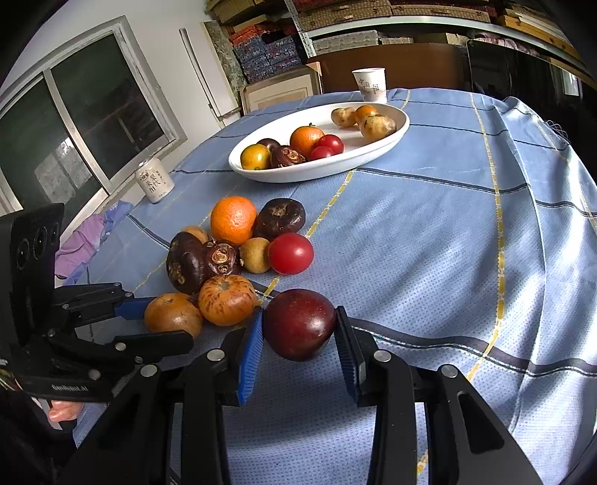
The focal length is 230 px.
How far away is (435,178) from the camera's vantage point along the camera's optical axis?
19.5 centimetres

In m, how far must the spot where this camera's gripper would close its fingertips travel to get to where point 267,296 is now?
0.05

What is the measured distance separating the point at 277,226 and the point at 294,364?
111 millimetres

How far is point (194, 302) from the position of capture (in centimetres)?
15.5

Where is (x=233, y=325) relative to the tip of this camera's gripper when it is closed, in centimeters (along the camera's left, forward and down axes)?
(4.6, 1.8, 1.2)

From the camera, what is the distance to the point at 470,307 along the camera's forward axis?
0.11 m

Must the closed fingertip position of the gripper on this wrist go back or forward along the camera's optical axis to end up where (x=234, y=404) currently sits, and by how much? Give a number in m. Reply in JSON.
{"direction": "back", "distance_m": 0.065}

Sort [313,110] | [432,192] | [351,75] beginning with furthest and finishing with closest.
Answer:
1. [351,75]
2. [313,110]
3. [432,192]

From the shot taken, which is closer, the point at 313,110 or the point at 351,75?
the point at 313,110

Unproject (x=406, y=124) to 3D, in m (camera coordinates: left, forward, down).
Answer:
(-0.124, 0.216, -0.151)

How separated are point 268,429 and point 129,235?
0.43 metres

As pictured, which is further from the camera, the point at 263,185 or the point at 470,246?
the point at 263,185

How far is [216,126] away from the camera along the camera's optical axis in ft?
4.56

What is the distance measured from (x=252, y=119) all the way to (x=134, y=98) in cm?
113.1

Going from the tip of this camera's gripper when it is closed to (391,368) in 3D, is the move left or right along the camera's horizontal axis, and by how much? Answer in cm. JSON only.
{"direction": "right", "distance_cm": 3.1}

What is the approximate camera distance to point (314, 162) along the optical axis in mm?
202

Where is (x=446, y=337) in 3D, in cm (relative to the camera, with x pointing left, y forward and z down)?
(-8.0, 10.1, 4.5)

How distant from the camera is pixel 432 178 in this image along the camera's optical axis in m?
0.20

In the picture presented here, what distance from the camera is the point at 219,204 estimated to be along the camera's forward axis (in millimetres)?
196

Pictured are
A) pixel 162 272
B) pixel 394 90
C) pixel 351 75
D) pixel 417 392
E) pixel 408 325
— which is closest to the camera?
pixel 417 392

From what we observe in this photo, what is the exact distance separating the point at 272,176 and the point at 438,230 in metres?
0.17

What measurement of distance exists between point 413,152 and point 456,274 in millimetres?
180

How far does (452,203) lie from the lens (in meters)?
0.17

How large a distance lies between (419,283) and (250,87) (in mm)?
1744

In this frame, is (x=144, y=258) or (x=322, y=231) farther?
(x=144, y=258)

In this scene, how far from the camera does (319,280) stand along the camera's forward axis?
16.5 cm

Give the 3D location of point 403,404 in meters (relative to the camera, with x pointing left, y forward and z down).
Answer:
(-0.031, 0.052, 0.044)
